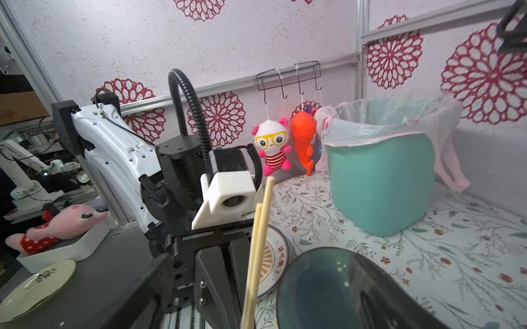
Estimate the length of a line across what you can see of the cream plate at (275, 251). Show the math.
True size ≈ 13.8 cm
Opposite edges: (270, 291), (279, 231)
Apparent size = √((279 − 270)² + (291 − 231)²) = 61 px
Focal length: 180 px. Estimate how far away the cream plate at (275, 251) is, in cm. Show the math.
Depth = focal length × true size / apparent size = 180 × 13.8 / 61 = 40.7 cm
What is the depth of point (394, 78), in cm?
64.7
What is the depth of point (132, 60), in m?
0.56
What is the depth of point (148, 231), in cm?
31.7
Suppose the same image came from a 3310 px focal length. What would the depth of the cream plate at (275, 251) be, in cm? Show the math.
Depth = focal length × true size / apparent size = 3310 × 13.8 / 61 = 748.8 cm
